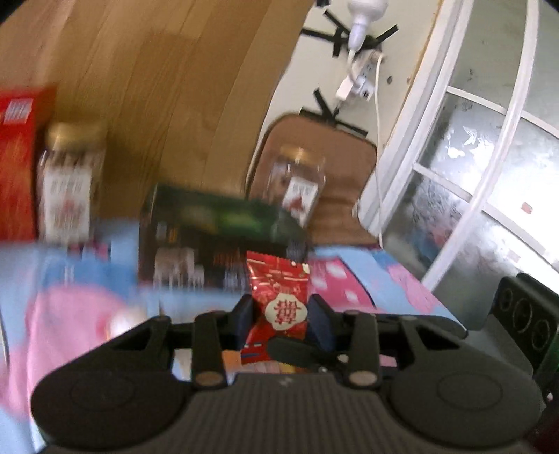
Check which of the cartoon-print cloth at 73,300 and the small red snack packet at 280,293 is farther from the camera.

the cartoon-print cloth

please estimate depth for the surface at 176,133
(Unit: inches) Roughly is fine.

approx. 15 in

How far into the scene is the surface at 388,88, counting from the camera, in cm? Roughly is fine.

approx. 58 cm

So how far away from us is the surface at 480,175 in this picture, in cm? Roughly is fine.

approx. 52 cm

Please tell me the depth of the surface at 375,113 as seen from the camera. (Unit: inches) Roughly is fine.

approx. 24 in

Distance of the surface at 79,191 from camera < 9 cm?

no

